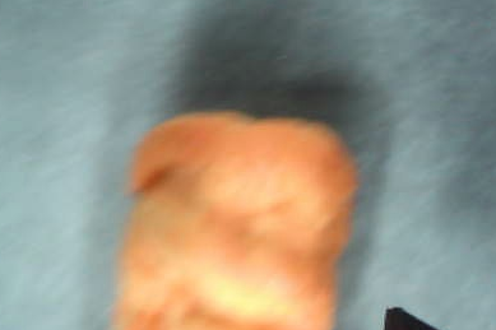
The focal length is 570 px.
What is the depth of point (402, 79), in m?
0.155
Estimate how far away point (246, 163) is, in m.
0.123
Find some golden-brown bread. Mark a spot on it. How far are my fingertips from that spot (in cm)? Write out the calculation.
Where the fingertips would meet: pixel (179, 328), depth ≈ 12.3 cm
Golden-brown bread: pixel (228, 294), depth ≈ 12.3 cm
Forward = object depth - fingertip depth = 12.3 - 12.3 = 0.0 cm
Right of the fingertips ≈ 1.1 cm
Down from the fingertips ≈ -0.7 cm
Straight-line distance = √(forward² + right² + down²) = √(0.0² + 1.1² + (-0.7)²) = 1.3 cm
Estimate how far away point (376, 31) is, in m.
0.155
